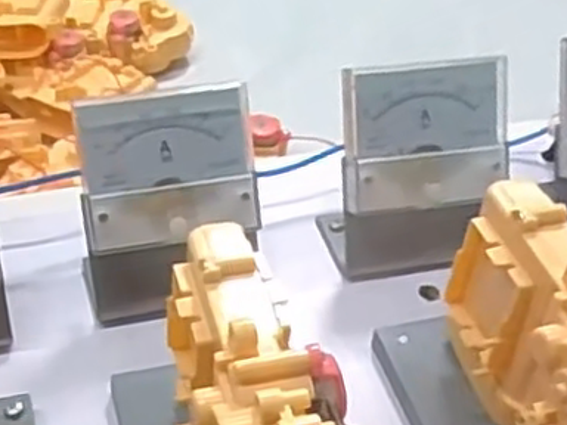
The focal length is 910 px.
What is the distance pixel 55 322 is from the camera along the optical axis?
13.37 inches

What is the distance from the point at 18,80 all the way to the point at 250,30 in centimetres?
18.7

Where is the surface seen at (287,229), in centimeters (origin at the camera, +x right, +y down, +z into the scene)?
(0.1, 0.7, 38.8)

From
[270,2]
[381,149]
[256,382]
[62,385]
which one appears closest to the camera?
[256,382]

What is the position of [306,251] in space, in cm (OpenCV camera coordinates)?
(0.9, 1.6, 38.1)

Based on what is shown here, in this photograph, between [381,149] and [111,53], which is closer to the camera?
[381,149]

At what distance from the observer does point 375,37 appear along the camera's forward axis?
0.650 meters

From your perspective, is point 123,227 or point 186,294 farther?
point 123,227

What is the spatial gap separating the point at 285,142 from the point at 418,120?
0.523ft

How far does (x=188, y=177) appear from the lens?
33.4 centimetres

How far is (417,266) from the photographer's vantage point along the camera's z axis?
36.6cm

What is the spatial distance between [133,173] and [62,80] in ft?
0.723

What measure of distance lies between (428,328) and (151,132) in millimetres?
125

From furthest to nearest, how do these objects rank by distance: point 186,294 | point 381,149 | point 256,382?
point 381,149
point 186,294
point 256,382

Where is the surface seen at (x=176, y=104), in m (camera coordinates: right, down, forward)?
(-0.039, -0.039, 0.329)

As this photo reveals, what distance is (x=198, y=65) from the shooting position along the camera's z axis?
60.8 cm

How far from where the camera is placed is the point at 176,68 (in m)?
0.601

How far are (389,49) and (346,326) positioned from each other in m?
0.339

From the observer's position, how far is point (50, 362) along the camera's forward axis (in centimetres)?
32.3

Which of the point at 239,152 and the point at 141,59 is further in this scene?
the point at 141,59

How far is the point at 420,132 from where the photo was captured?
0.359m

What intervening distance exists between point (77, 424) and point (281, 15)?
42.2 cm

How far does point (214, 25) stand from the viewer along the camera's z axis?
0.650 metres
